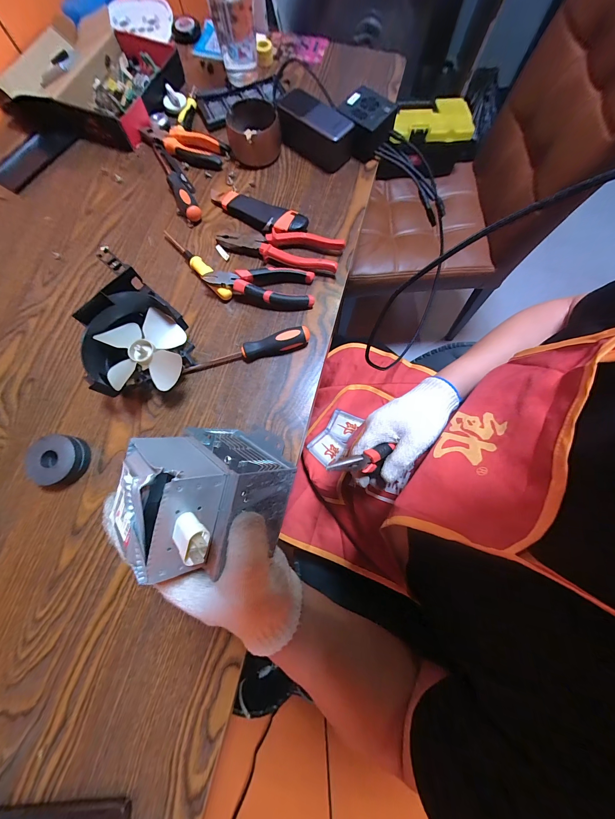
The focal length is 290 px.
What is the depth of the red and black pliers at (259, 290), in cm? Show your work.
Edges: (202, 277), (306, 284)
Real span across the view ≈ 15.5 cm
Span in the image = sqrt((306 - 202)^2 + (284 - 277)^2) = 104 px
Distance = focal length * real span / span in the image = 290 * 15.5 / 104 = 43.2 cm
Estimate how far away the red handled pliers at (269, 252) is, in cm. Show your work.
Edges: (216, 236), (338, 263)
Real span across the view ≈ 19.4 cm
Span in the image = sqrt((338 - 216)^2 + (263 - 236)^2) = 125 px
Distance = focal length * real span / span in the image = 290 * 19.4 / 125 = 45.0 cm
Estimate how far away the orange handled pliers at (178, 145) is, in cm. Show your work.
Edges: (140, 131), (223, 158)
Real span across the view ≈ 15.6 cm
Span in the image = sqrt((223 - 140)^2 + (158 - 131)^2) = 87 px
Distance = focal length * real span / span in the image = 290 * 15.6 / 87 = 52.0 cm
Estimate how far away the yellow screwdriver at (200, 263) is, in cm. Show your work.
Edges: (165, 231), (230, 299)
Real span across the view ≈ 14.7 cm
Span in the image = sqrt((230 - 165)^2 + (299 - 231)^2) = 94 px
Distance = focal length * real span / span in the image = 290 * 14.7 / 94 = 45.4 cm
